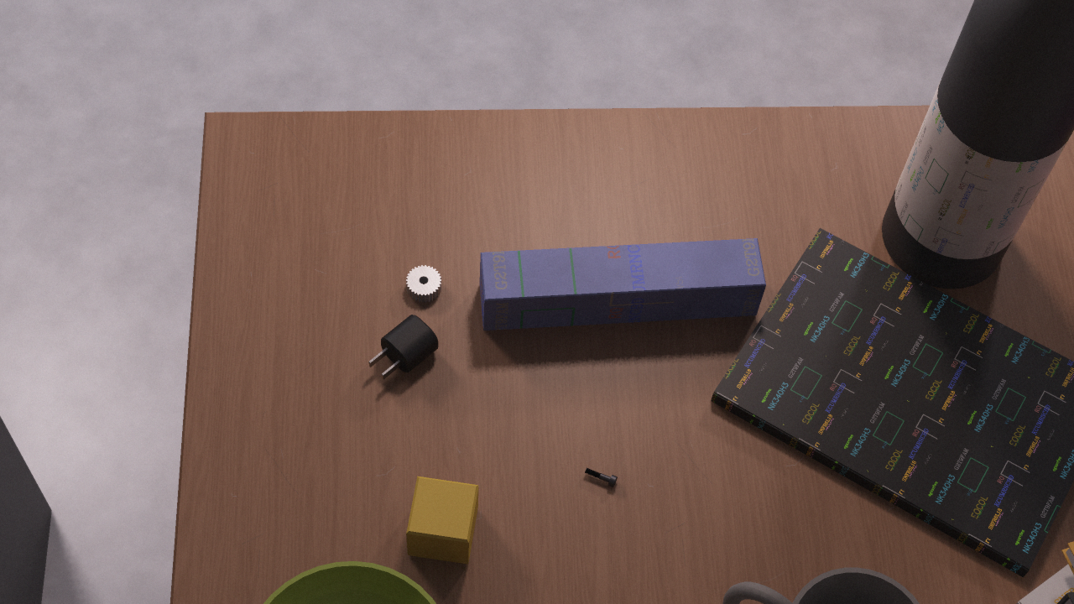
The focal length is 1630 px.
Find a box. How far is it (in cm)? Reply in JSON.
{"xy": [621, 283], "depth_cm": 108.5}
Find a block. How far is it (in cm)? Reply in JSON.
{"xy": [442, 520], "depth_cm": 99.8}
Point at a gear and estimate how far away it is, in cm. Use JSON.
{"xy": [426, 278], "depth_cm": 112.1}
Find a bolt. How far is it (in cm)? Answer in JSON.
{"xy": [602, 476], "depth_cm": 105.4}
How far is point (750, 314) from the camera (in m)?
1.12
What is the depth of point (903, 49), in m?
2.23
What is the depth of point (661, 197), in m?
1.17
